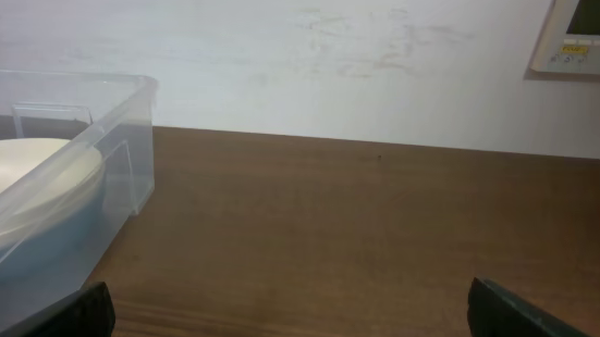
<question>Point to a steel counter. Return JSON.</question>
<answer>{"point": null}</answer>
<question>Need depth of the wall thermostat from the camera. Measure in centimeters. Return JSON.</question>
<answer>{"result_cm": 52.4}</answer>
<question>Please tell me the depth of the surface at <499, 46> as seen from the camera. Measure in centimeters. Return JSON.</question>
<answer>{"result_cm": 55.3}</answer>
